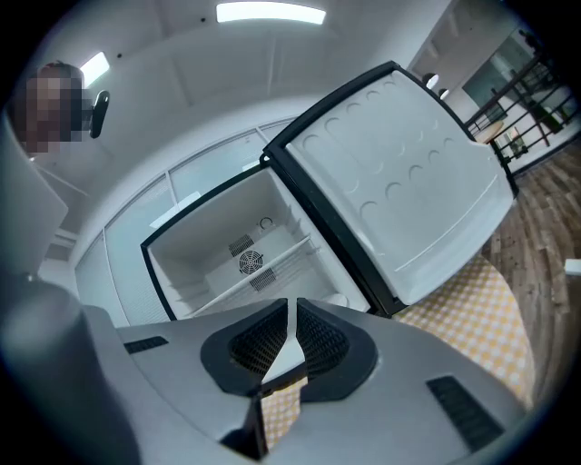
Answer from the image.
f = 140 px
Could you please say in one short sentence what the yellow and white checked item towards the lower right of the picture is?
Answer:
It appears to be a checked tablecloth.
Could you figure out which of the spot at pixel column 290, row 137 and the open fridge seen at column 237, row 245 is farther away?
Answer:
the open fridge seen at column 237, row 245
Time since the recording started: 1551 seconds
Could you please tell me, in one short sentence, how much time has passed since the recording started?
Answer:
1551 seconds have passed since the recording started.
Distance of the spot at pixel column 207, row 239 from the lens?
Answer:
about 0.398 meters
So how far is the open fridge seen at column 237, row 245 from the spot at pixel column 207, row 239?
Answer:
about 0.114 meters
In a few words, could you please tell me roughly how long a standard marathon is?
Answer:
About 42.2 kilometres
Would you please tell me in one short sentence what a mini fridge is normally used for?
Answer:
It is normally used for keeping food and drinks cool.
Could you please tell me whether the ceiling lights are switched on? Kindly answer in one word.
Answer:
Yes
